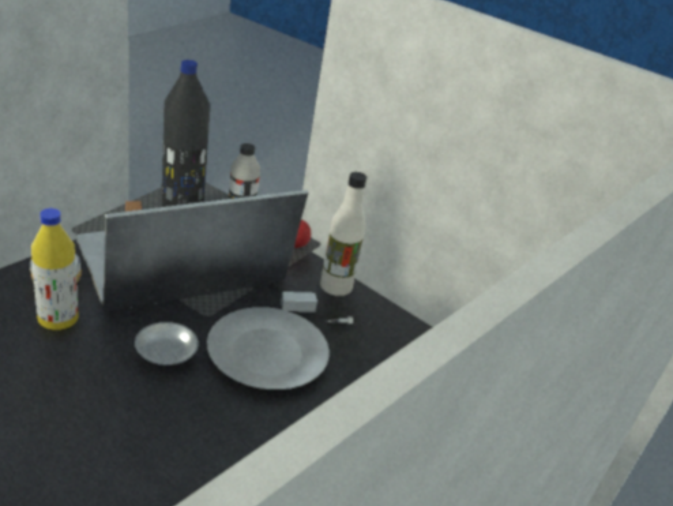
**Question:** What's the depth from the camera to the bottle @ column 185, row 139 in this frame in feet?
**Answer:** about 4.7ft

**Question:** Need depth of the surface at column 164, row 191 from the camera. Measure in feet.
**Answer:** about 5.0ft

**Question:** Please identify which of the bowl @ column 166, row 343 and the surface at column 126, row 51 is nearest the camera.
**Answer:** the bowl @ column 166, row 343

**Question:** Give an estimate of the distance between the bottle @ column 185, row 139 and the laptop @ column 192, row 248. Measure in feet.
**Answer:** about 0.9ft

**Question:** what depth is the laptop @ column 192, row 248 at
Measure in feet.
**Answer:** about 4.1ft

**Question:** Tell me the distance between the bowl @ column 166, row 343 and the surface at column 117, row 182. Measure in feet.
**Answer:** about 2.5ft

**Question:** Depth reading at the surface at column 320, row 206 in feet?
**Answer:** about 6.4ft

